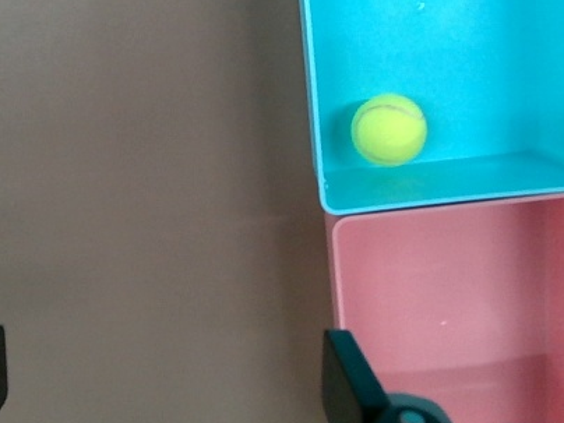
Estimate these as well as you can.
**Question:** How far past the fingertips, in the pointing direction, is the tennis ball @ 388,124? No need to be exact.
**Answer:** Still 31 centimetres.

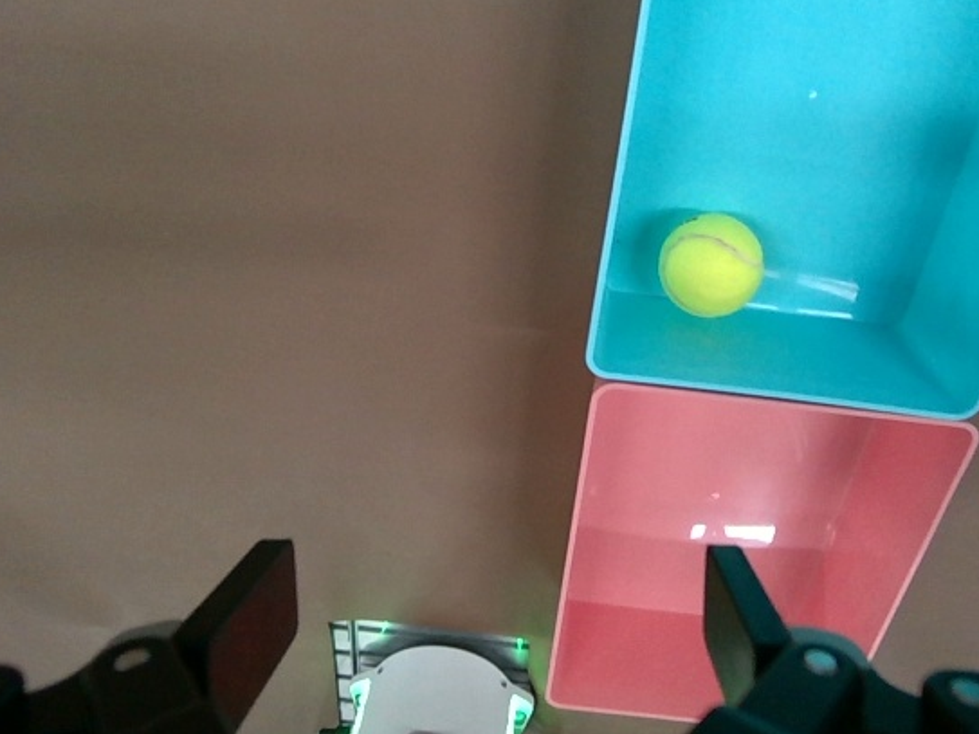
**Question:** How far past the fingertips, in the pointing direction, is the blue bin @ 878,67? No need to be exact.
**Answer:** Still 28 centimetres.

